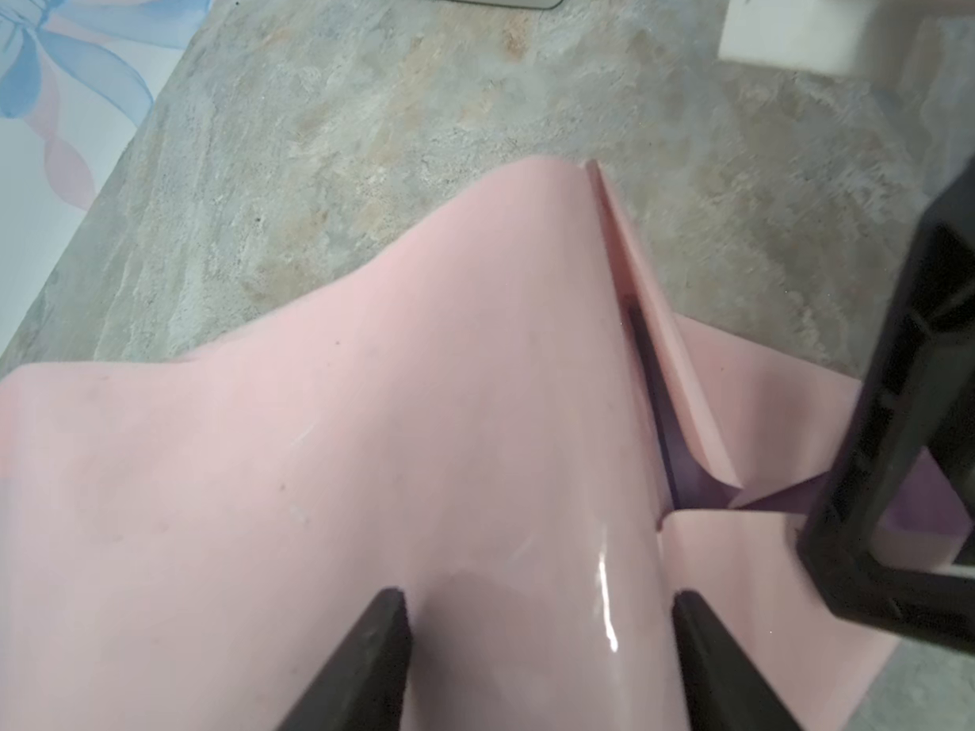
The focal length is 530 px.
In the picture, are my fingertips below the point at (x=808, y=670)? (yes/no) no
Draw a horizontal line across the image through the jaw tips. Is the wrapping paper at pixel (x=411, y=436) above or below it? above
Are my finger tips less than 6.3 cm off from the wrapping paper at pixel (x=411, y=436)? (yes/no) yes
